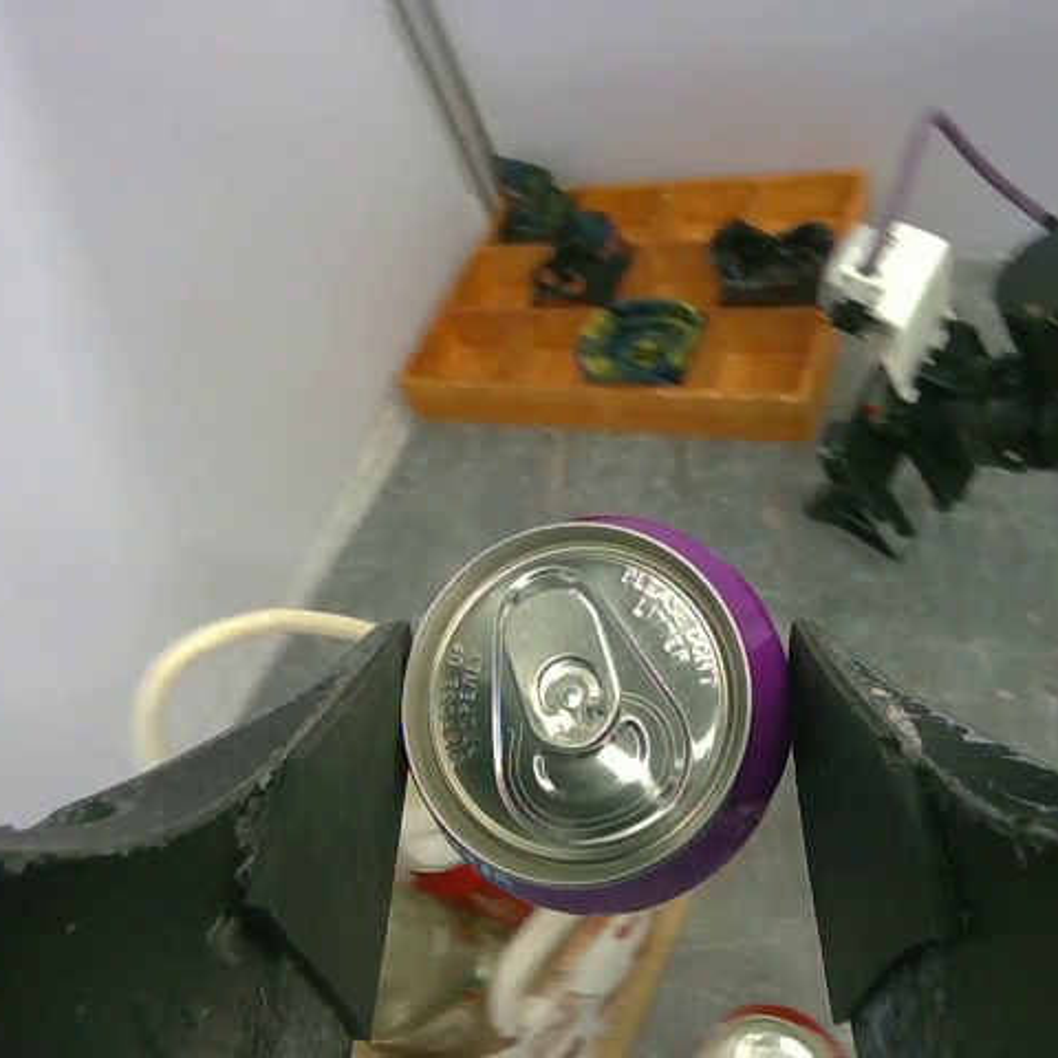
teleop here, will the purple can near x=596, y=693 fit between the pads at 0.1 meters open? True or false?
True
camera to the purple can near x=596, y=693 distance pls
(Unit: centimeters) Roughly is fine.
13 centimeters from the camera.
